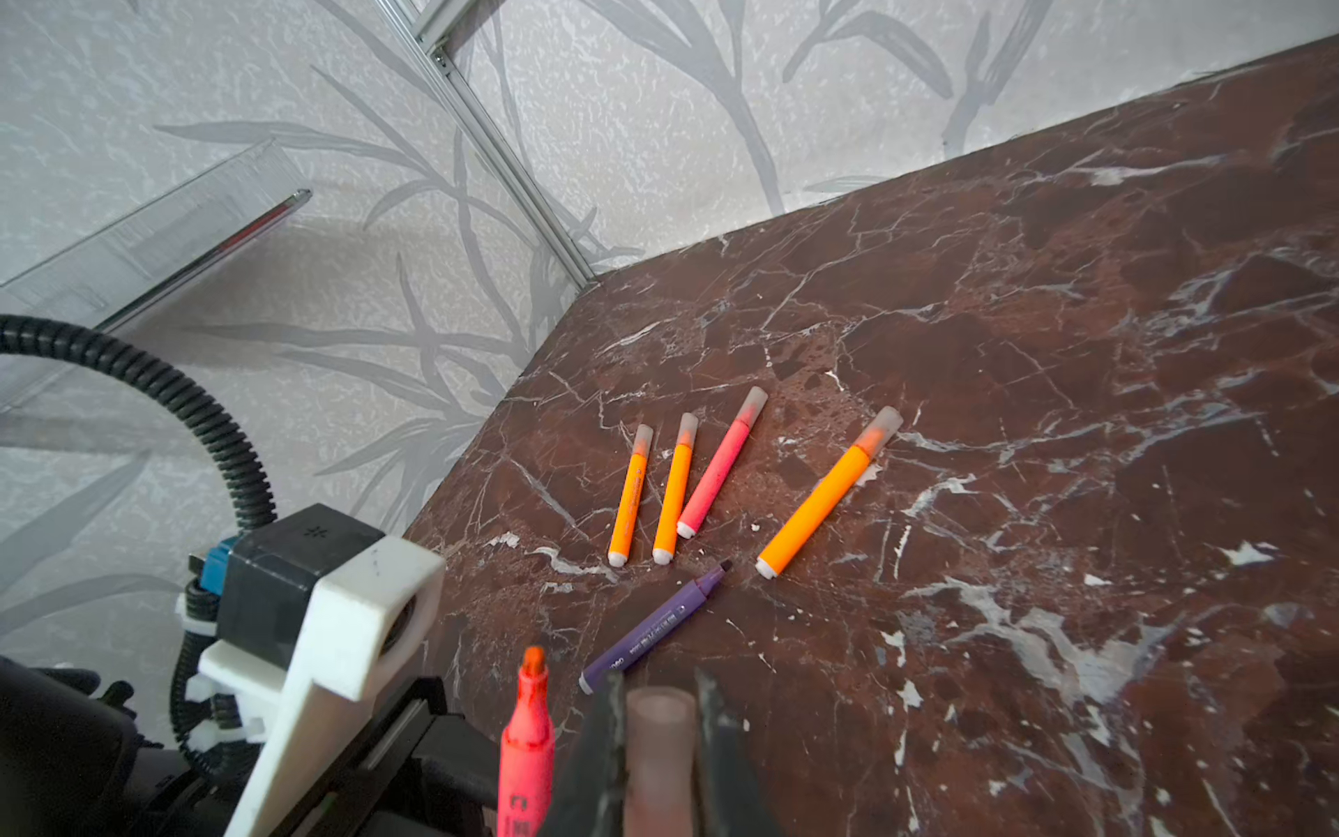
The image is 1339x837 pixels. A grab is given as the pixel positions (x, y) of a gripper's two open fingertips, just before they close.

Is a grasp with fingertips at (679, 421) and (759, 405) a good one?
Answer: No

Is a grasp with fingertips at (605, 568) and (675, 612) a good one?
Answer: No

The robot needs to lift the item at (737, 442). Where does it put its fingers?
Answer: [[663, 481], [751, 467]]

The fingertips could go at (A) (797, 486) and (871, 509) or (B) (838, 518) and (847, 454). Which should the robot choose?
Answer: A

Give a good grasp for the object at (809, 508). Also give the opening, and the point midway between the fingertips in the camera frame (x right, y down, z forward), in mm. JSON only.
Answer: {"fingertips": [[813, 485], [856, 508]], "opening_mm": 34, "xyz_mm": [118, 45, 305]}

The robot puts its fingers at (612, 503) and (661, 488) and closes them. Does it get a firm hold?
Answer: Yes

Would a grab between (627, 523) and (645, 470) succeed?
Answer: No

